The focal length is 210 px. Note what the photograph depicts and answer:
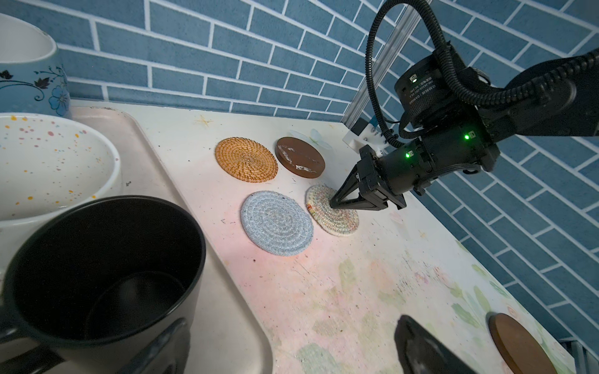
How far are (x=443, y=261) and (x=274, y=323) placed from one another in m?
0.384

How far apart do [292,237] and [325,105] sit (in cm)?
49.3

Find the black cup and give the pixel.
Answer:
[97,259]

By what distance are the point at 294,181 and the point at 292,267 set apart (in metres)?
0.163

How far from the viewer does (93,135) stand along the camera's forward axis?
154 mm

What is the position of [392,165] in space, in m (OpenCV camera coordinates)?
(0.136, -0.049, 0.283)

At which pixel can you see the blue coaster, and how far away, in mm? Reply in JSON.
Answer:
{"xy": [275, 223], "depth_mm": 295}

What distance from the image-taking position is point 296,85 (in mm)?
534

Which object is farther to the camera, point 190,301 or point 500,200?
point 500,200

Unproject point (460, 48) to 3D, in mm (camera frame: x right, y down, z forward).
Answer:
(403, -347, 502)

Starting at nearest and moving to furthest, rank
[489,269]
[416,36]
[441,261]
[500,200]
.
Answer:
1. [441,261]
2. [500,200]
3. [489,269]
4. [416,36]

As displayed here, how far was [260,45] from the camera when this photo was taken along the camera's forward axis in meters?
0.415

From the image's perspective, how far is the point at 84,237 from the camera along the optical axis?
0.128m

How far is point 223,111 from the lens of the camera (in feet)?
1.565

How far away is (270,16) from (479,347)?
2.042ft

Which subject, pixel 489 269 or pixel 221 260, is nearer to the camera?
pixel 221 260

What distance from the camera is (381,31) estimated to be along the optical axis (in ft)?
1.848

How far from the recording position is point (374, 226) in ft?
1.311

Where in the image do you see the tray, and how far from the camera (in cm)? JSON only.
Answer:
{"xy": [149, 153], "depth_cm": 28.4}

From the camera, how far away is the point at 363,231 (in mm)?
377
